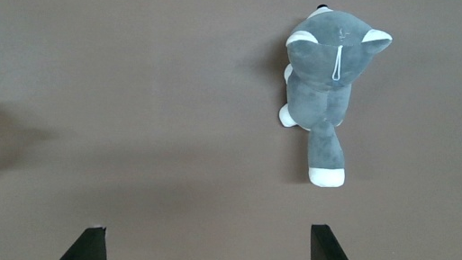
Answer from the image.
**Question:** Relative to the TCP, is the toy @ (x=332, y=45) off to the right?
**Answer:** yes

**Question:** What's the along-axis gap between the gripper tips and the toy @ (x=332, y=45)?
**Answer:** 30.7 centimeters.

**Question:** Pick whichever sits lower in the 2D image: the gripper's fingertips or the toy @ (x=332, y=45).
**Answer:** The gripper's fingertips.

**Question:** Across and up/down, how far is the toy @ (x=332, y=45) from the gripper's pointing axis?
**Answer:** Right: 14.6 centimeters, up: 10.3 centimeters.

